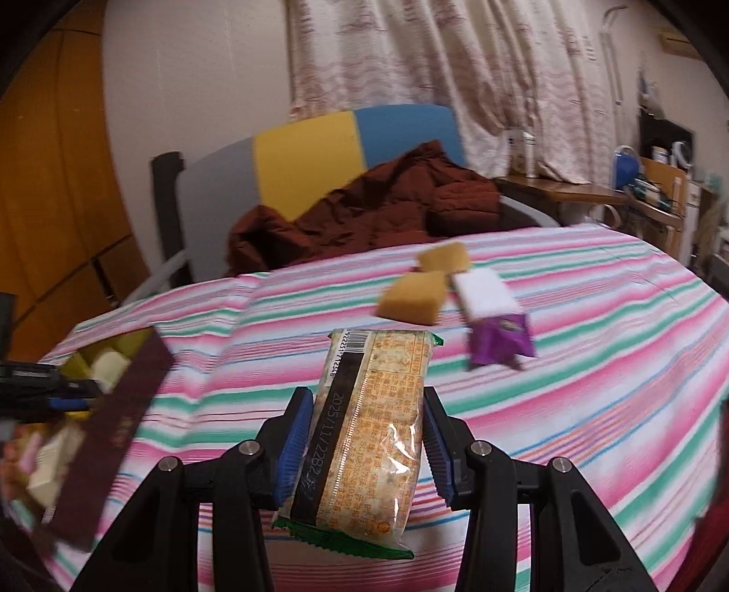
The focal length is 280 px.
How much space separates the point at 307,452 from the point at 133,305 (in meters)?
0.69

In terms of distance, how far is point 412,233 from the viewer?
753mm

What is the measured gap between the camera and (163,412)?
0.21 meters

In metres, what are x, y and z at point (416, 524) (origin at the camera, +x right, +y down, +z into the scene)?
(0.030, 0.127, 0.118)

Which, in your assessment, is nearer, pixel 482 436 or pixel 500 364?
pixel 482 436

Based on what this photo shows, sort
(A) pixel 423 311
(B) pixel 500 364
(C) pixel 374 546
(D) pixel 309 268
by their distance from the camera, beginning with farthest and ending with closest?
(D) pixel 309 268
(A) pixel 423 311
(B) pixel 500 364
(C) pixel 374 546

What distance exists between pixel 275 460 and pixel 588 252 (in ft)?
1.75

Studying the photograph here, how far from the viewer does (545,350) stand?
220mm

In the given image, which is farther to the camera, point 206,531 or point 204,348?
point 204,348

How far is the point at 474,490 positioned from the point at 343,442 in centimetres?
5.1

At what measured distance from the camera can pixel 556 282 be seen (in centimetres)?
31.3

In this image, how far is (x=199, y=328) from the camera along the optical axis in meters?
0.35

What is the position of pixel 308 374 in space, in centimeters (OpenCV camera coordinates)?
(-5.1, 7.0, 24.5)

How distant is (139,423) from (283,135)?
39.00 inches

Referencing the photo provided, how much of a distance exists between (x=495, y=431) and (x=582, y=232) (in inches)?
20.72

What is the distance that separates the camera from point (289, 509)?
7.3cm

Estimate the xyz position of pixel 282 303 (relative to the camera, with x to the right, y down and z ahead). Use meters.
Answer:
(-0.110, 0.009, 0.370)

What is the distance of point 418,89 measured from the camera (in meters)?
0.96

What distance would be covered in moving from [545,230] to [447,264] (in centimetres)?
31.4

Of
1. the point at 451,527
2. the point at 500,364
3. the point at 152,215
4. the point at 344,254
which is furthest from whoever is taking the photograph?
the point at 152,215

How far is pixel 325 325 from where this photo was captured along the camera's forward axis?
1.013 ft

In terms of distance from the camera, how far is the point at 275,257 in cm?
62.3

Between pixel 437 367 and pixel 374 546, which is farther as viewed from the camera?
pixel 437 367
